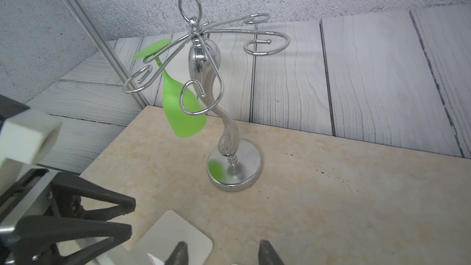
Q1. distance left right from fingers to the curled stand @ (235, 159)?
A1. Looks like 2.4 centimetres to the right.

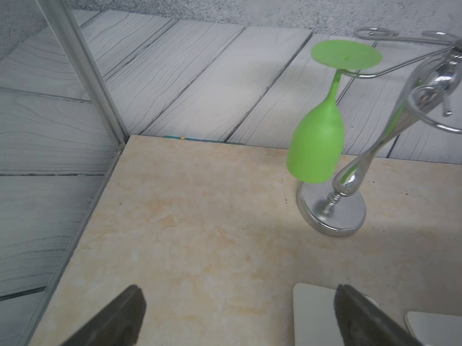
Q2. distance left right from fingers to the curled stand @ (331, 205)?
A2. Looks like 21.1 centimetres to the right.

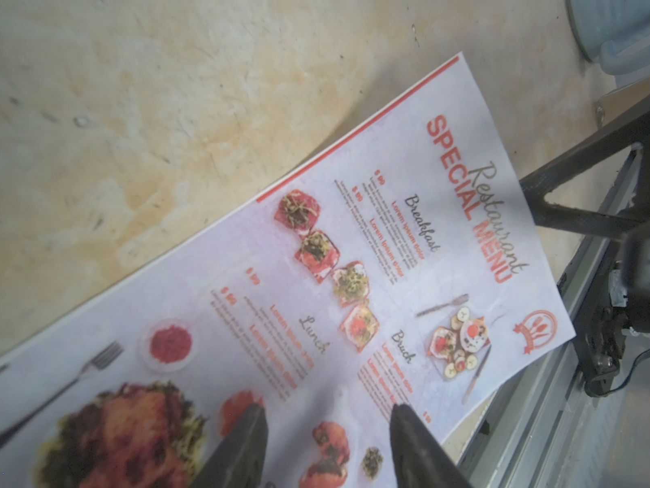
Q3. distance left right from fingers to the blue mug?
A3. Looks like 28.4 centimetres to the right.

